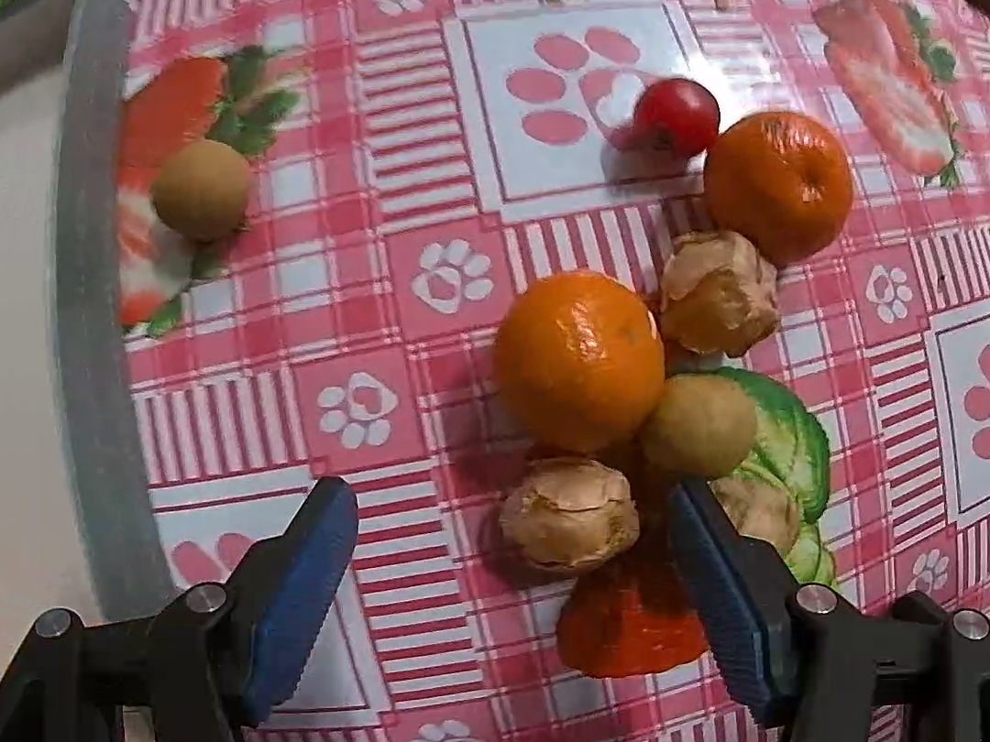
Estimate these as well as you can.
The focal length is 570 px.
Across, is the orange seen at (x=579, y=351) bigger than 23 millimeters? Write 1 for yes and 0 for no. 1
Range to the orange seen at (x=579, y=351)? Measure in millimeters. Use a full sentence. In camera coordinates, the orange seen at (x=579, y=351) has a depth of 109 millimeters.
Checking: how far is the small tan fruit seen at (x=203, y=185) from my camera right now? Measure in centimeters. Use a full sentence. The small tan fruit seen at (x=203, y=185) appears at a camera distance of 12.0 centimeters.
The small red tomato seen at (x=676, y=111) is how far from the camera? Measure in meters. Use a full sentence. The z-distance from the camera to the small red tomato seen at (x=676, y=111) is 0.131 meters.
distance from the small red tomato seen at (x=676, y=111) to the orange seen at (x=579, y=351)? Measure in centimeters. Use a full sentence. distance from the small red tomato seen at (x=676, y=111) to the orange seen at (x=579, y=351) is roughly 7.0 centimeters
